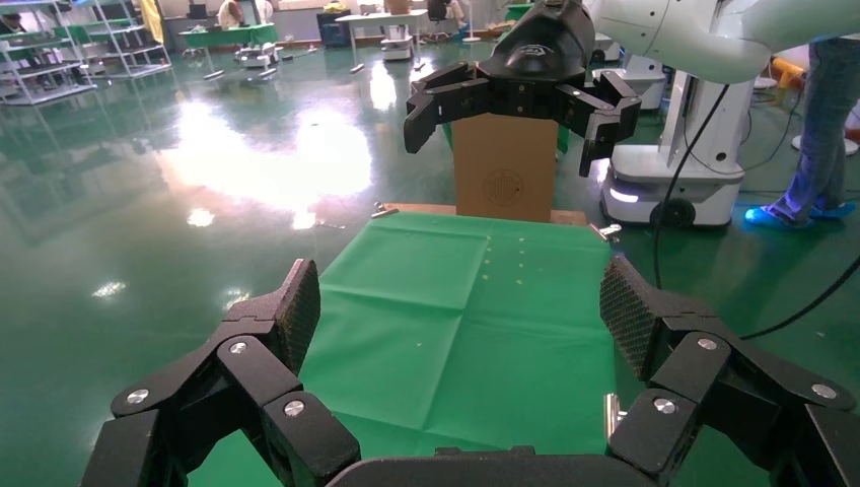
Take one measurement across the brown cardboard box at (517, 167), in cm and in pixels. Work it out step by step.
Actual span ≈ 39.0 cm
Opposite edges: (455, 164), (554, 170)
Span in the image = √((554 - 455)² + (170 - 164)²) = 99 px
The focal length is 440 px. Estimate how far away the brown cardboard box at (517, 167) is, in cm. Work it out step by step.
Depth = focal length × actual span / span in the image = 440 × 39.0 / 99 = 173.3 cm
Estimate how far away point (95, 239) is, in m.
2.464
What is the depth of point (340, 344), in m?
0.766
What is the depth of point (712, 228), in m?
2.244
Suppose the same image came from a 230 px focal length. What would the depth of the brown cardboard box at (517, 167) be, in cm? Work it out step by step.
Depth = focal length × actual span / span in the image = 230 × 39.0 / 99 = 90.6 cm
